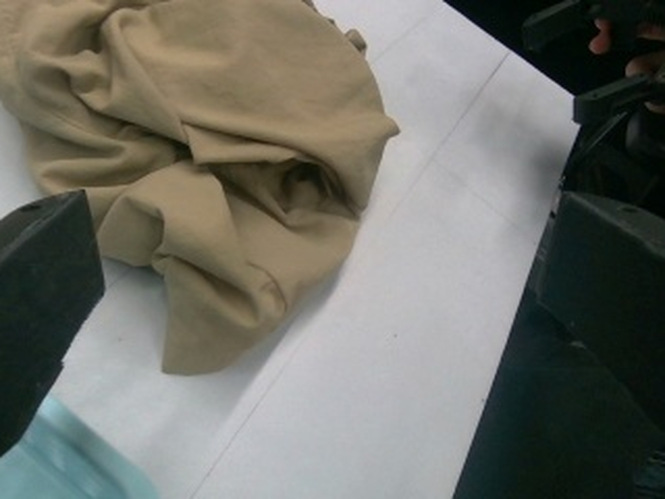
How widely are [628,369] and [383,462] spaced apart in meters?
0.175

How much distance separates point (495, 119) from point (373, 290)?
0.834 feet

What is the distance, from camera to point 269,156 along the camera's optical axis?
7.94 inches

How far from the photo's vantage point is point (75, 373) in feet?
0.609

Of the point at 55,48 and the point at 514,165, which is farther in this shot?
the point at 514,165

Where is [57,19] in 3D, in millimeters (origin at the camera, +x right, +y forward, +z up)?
(-122, 189, 102)

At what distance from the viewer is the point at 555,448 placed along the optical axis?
0.894ft

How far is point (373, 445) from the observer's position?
229mm

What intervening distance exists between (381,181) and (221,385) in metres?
0.187

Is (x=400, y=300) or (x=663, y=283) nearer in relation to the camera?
(x=663, y=283)

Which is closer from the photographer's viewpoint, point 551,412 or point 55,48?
point 55,48

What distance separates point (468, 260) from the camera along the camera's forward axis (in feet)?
1.081

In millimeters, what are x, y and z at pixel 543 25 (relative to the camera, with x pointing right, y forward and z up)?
(163, 365, 174)

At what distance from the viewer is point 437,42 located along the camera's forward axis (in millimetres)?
469

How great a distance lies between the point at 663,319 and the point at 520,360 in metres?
0.246

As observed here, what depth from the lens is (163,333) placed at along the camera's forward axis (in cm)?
21.0

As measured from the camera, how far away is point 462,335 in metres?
0.292

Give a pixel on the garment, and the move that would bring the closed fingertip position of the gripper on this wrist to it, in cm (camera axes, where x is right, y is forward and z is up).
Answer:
[206, 156], offset (-5.0, 8.3, 3.5)
